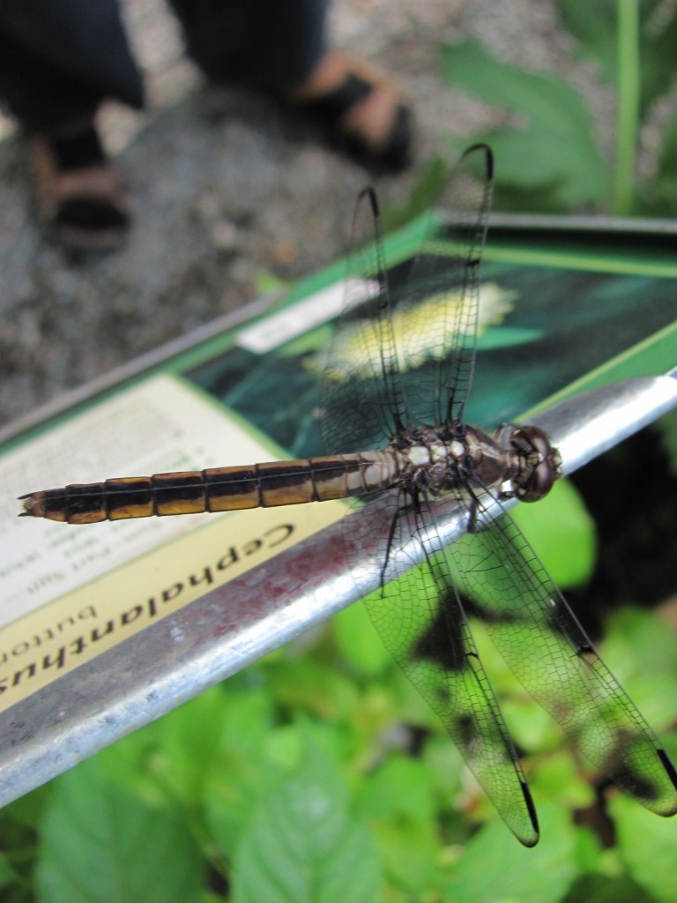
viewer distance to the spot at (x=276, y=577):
210 mm
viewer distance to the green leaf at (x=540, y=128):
388 mm
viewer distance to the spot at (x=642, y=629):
363 mm
